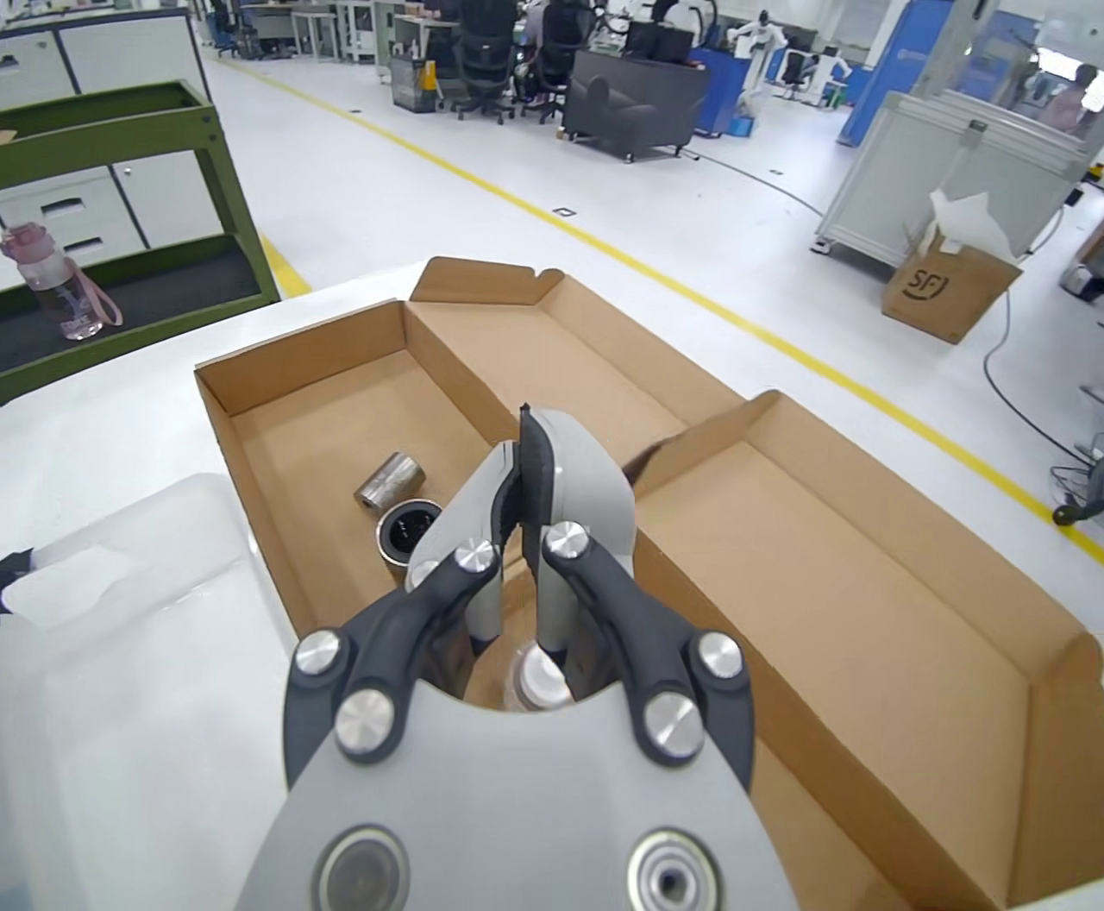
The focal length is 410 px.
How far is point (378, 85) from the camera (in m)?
4.04
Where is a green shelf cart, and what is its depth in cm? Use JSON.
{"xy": [236, 198], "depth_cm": 67.8}
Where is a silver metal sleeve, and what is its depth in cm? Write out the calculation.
Pixel: (389, 480)
Opposite edges: (368, 509), (416, 461)
Apparent span = sqrt((416 - 368)^2 + (509 - 461)^2) = 68 px
True span ≈ 5.7 cm
Depth = focal length * true span / apparent span = 410 * 5.7 / 68 = 34.4 cm
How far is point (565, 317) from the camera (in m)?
0.56
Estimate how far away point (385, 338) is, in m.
0.47
